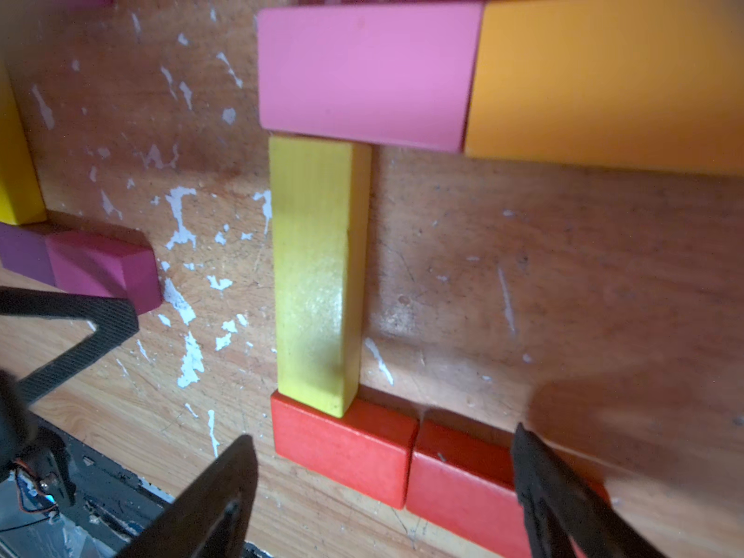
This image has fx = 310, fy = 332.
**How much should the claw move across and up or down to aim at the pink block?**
left 7 millimeters / up 95 millimeters

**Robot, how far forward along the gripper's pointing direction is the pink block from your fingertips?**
31 millimeters

